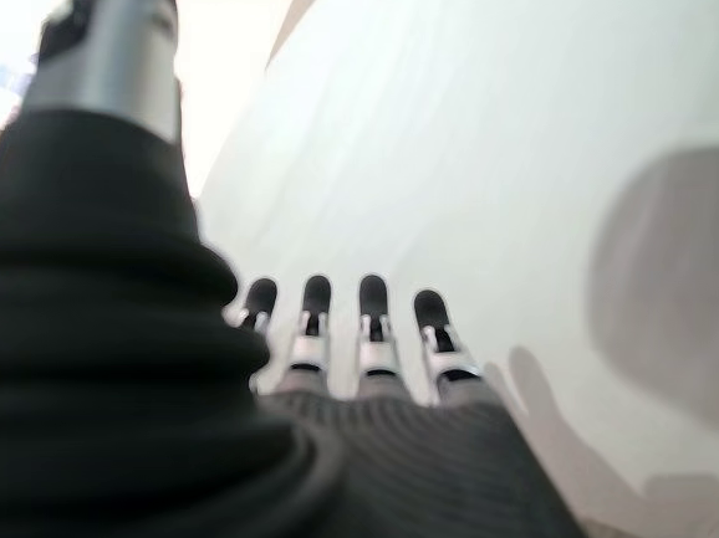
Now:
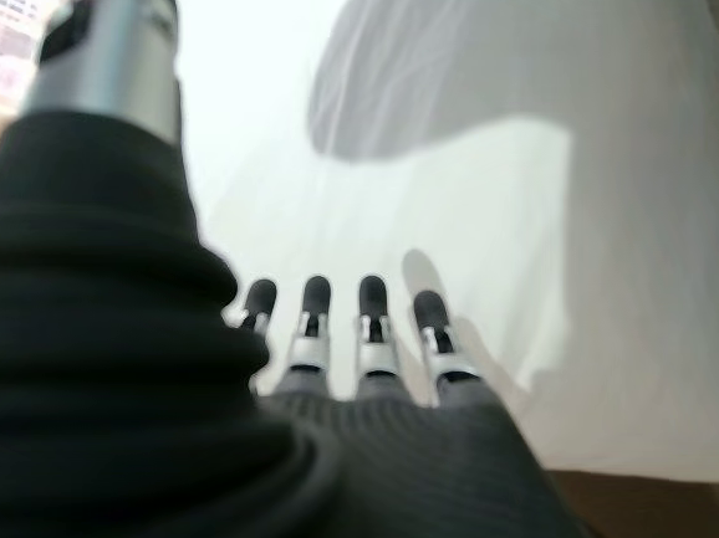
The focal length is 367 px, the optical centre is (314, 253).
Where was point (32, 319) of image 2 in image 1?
on the gripper
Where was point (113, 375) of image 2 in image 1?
on the gripper
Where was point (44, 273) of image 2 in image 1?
on the gripper
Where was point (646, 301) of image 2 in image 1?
out of view
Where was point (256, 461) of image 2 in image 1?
on the gripper
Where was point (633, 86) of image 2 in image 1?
out of view
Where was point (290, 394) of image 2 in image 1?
on the gripper
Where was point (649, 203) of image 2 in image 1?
out of view
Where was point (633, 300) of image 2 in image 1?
out of view
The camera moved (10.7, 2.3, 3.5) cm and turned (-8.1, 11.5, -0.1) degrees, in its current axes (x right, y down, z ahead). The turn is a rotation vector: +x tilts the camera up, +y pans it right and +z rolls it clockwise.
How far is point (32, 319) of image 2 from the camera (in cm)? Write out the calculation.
Same point in image 1: it moves with the camera, so can't triangulate
Depth by eye ~ 4.7 cm
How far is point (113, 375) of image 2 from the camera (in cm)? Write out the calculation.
Same point in image 1: it moves with the camera, so can't triangulate
Depth by eye ~ 4.9 cm
